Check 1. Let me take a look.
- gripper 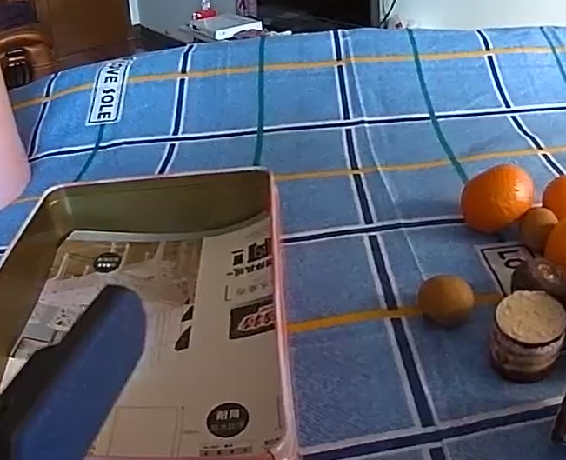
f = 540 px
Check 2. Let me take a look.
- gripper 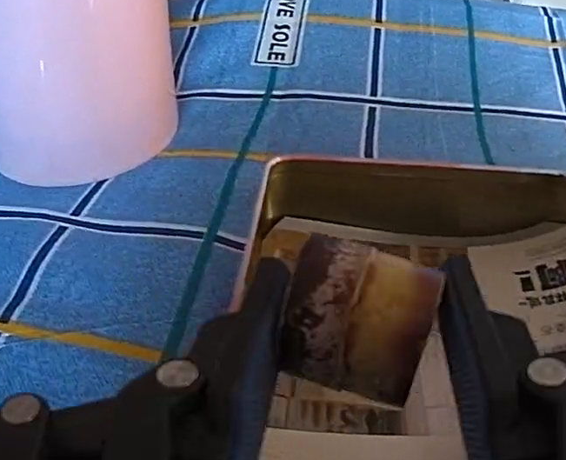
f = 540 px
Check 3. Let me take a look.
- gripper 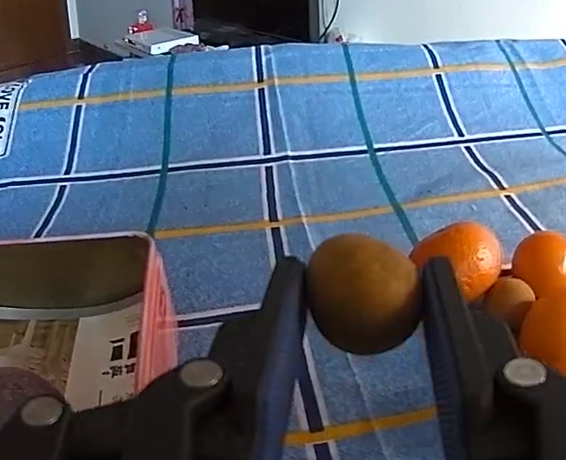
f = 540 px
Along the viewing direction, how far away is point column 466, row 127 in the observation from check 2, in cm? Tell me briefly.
Depth: 35 cm.
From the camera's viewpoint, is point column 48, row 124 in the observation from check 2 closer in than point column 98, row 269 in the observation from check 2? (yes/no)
No.
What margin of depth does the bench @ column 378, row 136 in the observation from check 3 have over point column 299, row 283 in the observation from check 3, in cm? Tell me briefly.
29 cm more distance.
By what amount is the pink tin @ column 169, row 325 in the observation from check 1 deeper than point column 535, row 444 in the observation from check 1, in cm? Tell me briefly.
The pink tin @ column 169, row 325 in the observation from check 1 is farther by 9 cm.
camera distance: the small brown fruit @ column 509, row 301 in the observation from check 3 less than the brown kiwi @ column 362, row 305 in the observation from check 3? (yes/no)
No.
